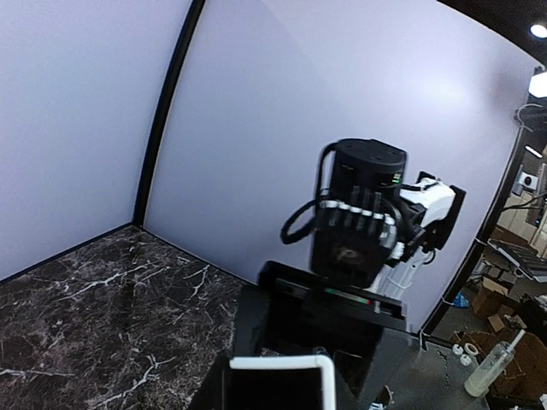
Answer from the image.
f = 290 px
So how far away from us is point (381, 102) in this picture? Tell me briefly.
Relative to the camera, point (381, 102) sits at a depth of 0.682 meters.
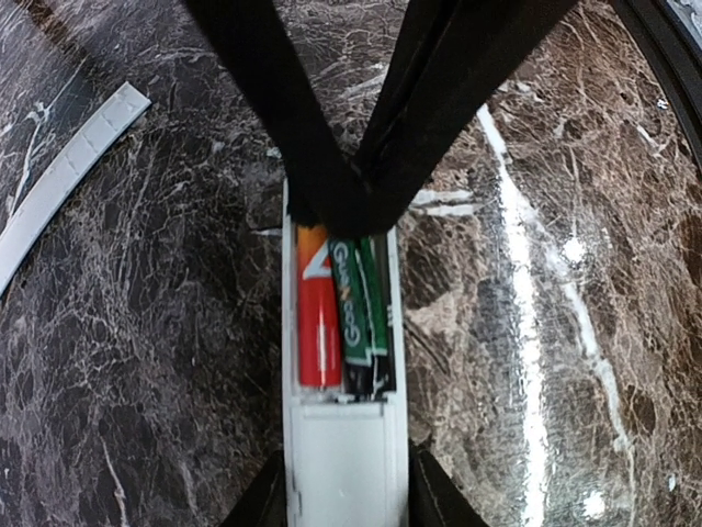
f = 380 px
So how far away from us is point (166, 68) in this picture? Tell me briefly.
Relative to the camera, point (166, 68) sits at a depth of 0.154 meters.
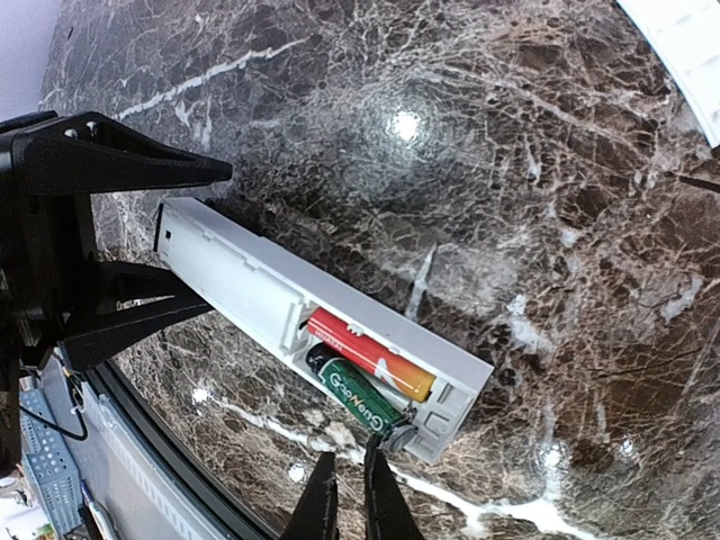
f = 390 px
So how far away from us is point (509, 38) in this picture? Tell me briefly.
Relative to the camera, point (509, 38) sits at a depth of 0.093 meters.
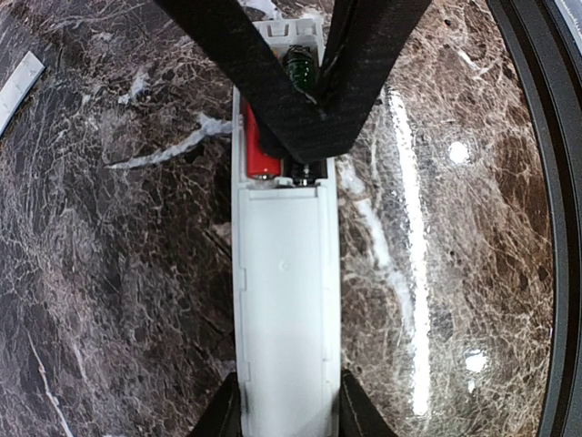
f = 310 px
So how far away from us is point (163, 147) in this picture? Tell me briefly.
Relative to the camera, point (163, 147) sits at a depth of 0.113 meters.
